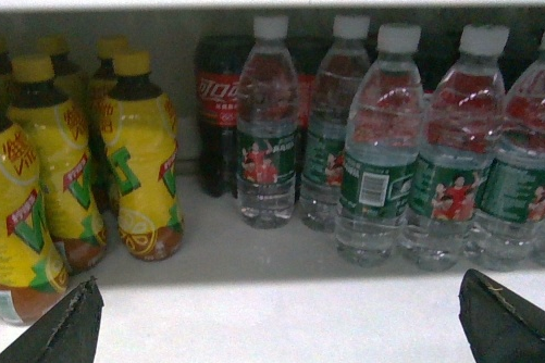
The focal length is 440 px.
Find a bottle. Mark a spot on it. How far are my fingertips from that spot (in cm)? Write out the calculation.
Where the fingertips would meet: at (279, 301), depth ≈ 10.0 cm
Bottle: at (384, 125), depth ≈ 36.4 cm
Forward = object depth - fingertip depth = 36.4 - 10.0 = 26.4 cm
Right of the fingertips ≈ 11.1 cm
Down from the fingertips ≈ -8.9 cm
Straight-line distance = sqrt(forward^2 + right^2 + down^2) = sqrt(26.4^2 + 11.1^2 + (-8.9)^2) = 30.0 cm
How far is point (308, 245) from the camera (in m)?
0.47
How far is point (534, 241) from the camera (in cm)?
41.1
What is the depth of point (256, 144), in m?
0.44
